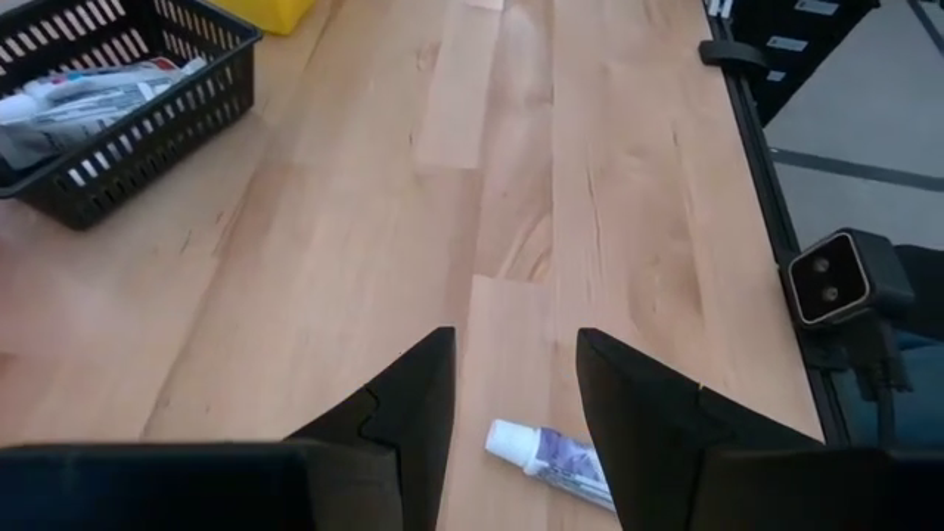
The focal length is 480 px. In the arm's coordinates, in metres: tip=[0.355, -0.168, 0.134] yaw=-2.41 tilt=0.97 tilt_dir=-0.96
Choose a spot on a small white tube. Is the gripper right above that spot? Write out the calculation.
Small white tube: pixel (558, 459)
Going straight down, the gripper lands at: (451, 478)
Offset right in the picture ≈ 0.044 m
Offset up in the picture ≈ 0.004 m
Picture right, in the arm's axes = (cos(yaw), sin(yaw)) = (cos(-2.41), sin(-2.41)) = (-0.744, -0.668)
Picture up, in the arm's axes = (-sin(yaw), cos(yaw)) = (0.668, -0.744)
Move = offset right · picture right + offset up · picture up = 0.044 · (-0.744, -0.668) + 0.004 · (0.668, -0.744) = (-0.030, -0.032) m
Goal = tip + move = (0.355, -0.168) + (-0.030, -0.032) = (0.325, -0.200) m
Length of the move = √((-0.030)² + (-0.032)²) = 0.044 m
Lined up (within 0.02 m)? 0.044 ≥ 0.02, so no
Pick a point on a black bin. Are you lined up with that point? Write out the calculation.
Black bin: pixel (64, 36)
Going straight down, the gripper lands at: (451, 478)
Offset right in the picture ≈ -0.239 m
Offset up in the picture ≈ 0.226 m
Picture right, in the arm's axes = (cos(yaw), sin(yaw)) = (cos(-2.41), sin(-2.41)) = (-0.744, -0.668)
Picture up, in the arm's axes = (-sin(yaw), cos(yaw)) = (0.668, -0.744)
Move = offset right · picture right + offset up · picture up = -0.239 · (-0.744, -0.668) + 0.226 · (0.668, -0.744) = (0.329, -0.008) m
Goal = tip + move = (0.355, -0.168) + (0.329, -0.008) = (0.684, -0.176) m
Length of the move = √(0.329² + (-0.008)²) = 0.329 m
Lined up (within 0.02 m)? 0.329 ≥ 0.02, so no
